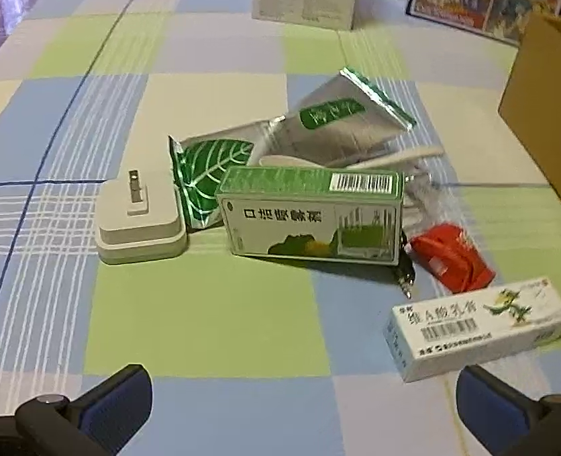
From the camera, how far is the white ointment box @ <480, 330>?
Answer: 277 millimeters
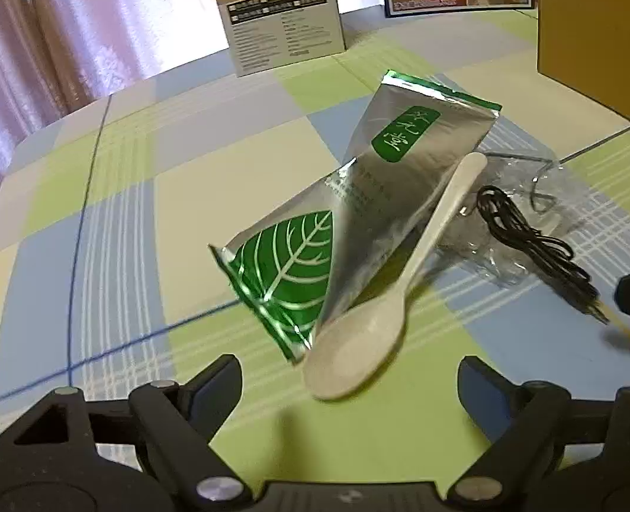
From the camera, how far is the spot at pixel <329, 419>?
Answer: 188 millimeters
